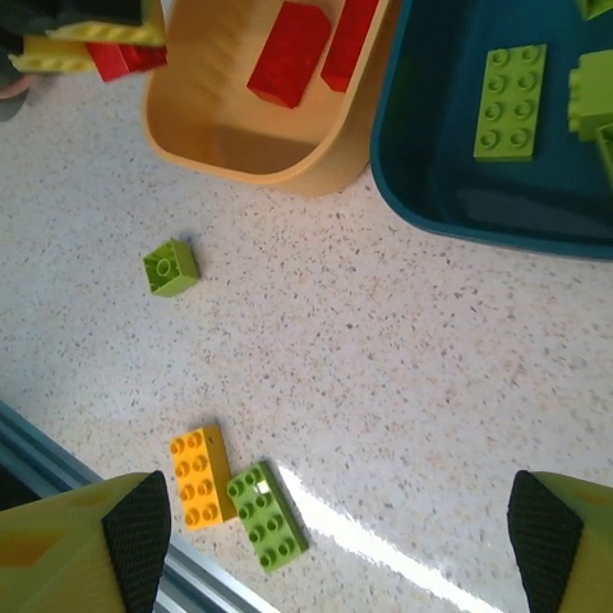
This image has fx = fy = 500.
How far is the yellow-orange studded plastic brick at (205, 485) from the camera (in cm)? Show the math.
Real size ≈ 6.1 cm
Edge pixels: (194, 431), (213, 524)
Size in the image = sqrt((213 - 194)^2 + (524 - 431)^2) = 95 px
Depth = focal length * real size / size in the image = 500 * 6.1 / 95 = 32.1 cm
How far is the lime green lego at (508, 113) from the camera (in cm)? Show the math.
Real size ≈ 6.5 cm
Edge pixels: (502, 160), (517, 47)
Size in the image = sqrt((517 - 502)^2 + (160 - 47)^2) = 114 px
Depth = focal length * real size / size in the image = 500 * 6.5 / 114 = 28.5 cm
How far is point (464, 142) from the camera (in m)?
0.296
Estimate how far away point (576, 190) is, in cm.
26.5
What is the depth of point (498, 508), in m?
0.268
